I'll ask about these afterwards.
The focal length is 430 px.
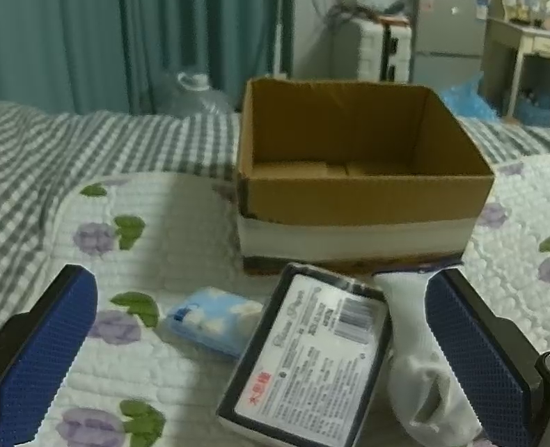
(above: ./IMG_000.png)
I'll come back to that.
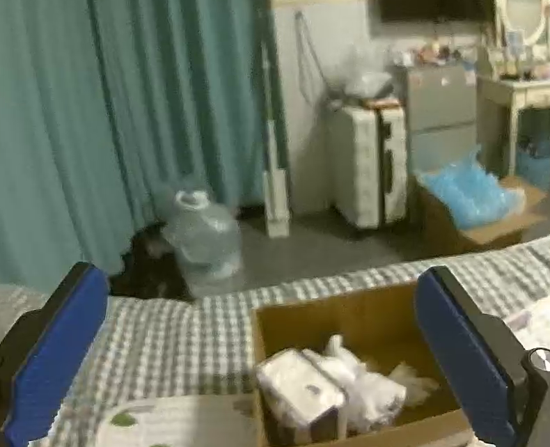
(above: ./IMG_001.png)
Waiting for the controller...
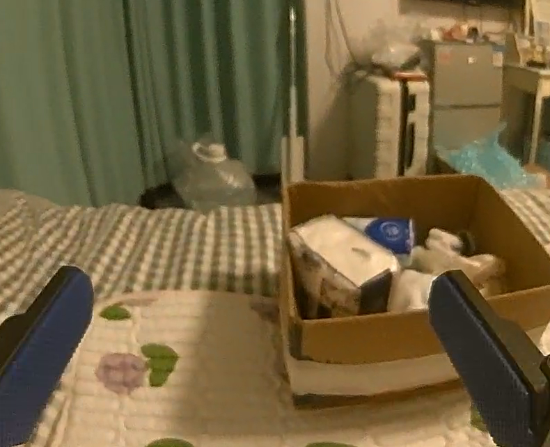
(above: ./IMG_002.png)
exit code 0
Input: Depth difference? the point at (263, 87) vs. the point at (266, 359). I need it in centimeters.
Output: The depth of the point at (263, 87) exceeds that of the point at (266, 359) by 169.6 cm.
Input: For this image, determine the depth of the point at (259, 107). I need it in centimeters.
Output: The camera's distance to the point at (259, 107) comes out to 206.8 cm.
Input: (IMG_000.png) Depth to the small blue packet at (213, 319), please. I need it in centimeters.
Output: From where the picture was taken, the small blue packet at (213, 319) is about 27.1 cm away.
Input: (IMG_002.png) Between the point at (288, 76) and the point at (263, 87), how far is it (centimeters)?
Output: Between the point at (263, 87) and the point at (288, 76), the distance is 13.4 cm.
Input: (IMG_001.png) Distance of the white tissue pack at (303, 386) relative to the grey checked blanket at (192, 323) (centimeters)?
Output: The grey checked blanket at (192, 323) and the white tissue pack at (303, 386) are 24.0 cm apart.
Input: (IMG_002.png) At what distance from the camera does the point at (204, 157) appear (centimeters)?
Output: The point at (204, 157) appears at a camera distance of 150.0 cm.
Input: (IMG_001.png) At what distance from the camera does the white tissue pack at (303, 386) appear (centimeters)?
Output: The white tissue pack at (303, 386) appears at a camera distance of 35.0 cm.
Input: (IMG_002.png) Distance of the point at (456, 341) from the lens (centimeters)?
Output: The camera's distance to the point at (456, 341) comes out to 9.6 cm.
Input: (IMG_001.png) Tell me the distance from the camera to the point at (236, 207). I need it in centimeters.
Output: Along the camera's viewing axis, the point at (236, 207) is 226.7 cm out.
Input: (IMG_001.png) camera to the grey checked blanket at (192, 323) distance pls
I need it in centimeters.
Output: The grey checked blanket at (192, 323) sits 55.0 cm from the camera.
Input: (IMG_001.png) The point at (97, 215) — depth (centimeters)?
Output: The point at (97, 215) sits 163.9 cm from the camera.
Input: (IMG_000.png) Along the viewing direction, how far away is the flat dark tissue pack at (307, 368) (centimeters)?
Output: The estimated depth of the flat dark tissue pack at (307, 368) from the camera is 21.7 cm.
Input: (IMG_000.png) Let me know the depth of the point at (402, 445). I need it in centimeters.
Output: Seen from the camera, the point at (402, 445) lies at a depth of 22.2 cm.
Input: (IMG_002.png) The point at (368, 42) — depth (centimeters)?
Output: The depth of the point at (368, 42) is 190.0 cm.
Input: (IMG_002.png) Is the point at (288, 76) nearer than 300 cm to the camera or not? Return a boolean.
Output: true
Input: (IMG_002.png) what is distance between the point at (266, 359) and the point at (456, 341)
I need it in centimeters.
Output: A straight line from the point at (266, 359) to the point at (456, 341) would be 24.5 cm long.
